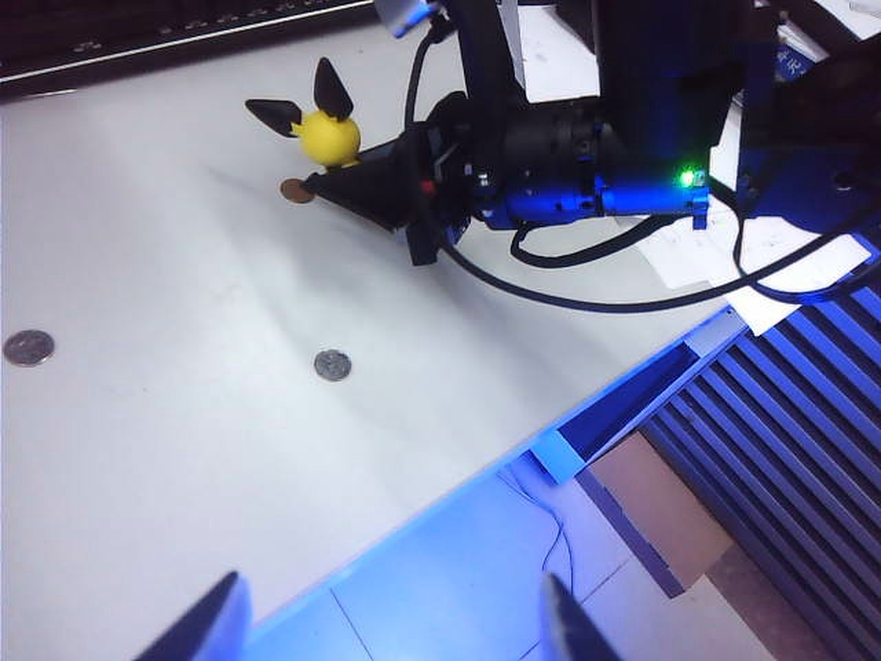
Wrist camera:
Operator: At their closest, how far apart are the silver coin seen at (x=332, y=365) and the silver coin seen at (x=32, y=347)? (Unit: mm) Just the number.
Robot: 113
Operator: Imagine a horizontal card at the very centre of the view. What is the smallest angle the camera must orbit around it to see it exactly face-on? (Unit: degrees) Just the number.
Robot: 41
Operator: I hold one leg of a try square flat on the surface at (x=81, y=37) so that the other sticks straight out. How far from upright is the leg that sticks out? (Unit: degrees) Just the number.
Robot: 66
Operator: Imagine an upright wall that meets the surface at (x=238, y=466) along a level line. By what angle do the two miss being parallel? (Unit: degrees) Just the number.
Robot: 90
